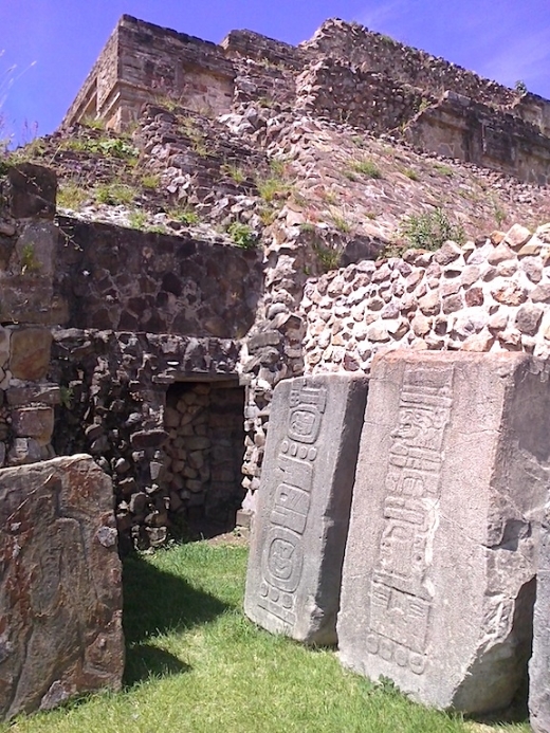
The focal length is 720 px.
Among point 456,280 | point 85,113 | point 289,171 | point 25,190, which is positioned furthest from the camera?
point 85,113

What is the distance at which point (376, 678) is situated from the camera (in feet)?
12.0

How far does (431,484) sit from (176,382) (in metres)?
4.72

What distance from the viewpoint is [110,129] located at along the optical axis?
37.7 feet

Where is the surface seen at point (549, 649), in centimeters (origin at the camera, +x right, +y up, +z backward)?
(113, -116, -297)

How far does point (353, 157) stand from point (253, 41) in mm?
5658

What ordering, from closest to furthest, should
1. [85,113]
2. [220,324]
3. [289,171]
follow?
[220,324]
[289,171]
[85,113]

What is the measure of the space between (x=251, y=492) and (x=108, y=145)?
5.60m

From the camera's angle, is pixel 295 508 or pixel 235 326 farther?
pixel 235 326

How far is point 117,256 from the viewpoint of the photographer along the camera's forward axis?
7.38m

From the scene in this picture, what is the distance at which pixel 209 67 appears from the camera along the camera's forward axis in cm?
1341

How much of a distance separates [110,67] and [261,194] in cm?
548

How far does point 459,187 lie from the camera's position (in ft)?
38.8

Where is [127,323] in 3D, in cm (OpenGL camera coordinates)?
(-151, 44, -742)

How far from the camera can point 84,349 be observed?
680 centimetres

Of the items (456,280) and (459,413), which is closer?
(459,413)

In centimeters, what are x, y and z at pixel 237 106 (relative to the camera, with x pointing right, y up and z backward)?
(-65, 453, -1260)

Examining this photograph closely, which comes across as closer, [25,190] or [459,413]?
[459,413]

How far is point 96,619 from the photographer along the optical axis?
3.61 meters

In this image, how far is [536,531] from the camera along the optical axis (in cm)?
335

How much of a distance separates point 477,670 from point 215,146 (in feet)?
27.6

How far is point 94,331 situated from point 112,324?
414mm

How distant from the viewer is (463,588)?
10.9 ft
